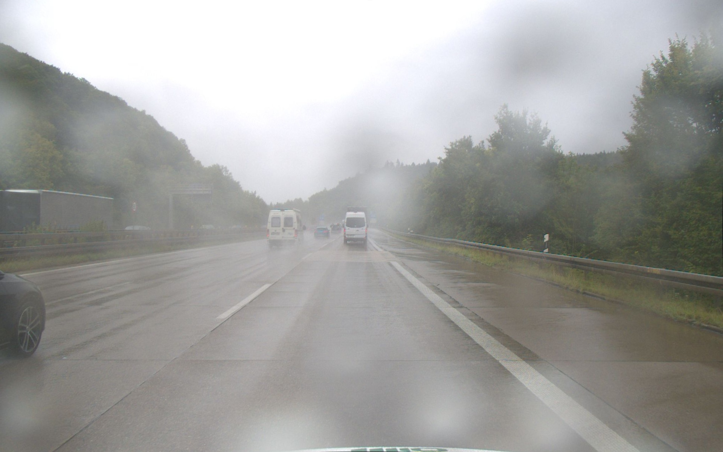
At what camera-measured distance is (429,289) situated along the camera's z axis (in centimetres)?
1496

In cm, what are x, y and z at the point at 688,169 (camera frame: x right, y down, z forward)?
(915, -143, 1731)

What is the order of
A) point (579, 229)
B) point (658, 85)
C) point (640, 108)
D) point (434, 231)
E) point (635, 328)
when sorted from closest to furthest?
point (635, 328) < point (658, 85) < point (640, 108) < point (579, 229) < point (434, 231)

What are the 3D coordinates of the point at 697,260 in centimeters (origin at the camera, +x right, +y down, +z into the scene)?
(950, 105, 1748)

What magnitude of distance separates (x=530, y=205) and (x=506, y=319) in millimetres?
33809

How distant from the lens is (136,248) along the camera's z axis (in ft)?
99.3

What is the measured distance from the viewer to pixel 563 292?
15.7m

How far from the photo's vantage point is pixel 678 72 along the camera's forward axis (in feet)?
57.3

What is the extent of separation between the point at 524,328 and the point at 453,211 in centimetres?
5437

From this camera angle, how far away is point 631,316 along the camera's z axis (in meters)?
10.4

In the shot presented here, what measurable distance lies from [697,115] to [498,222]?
27.3m

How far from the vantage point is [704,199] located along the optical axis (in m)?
16.8

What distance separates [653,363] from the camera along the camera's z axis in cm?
682

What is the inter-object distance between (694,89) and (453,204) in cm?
4224

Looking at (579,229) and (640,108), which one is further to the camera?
(579,229)

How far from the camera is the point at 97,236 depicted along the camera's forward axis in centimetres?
2706

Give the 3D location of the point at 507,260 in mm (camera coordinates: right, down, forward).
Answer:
(5620, 1440, 24396)

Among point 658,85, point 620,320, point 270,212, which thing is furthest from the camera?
point 270,212

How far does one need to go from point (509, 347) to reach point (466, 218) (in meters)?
45.7

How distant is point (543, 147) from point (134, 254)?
89.3 feet

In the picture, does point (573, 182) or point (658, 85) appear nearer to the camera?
point (658, 85)

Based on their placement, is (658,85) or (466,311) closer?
(466,311)

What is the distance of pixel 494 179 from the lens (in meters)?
43.4
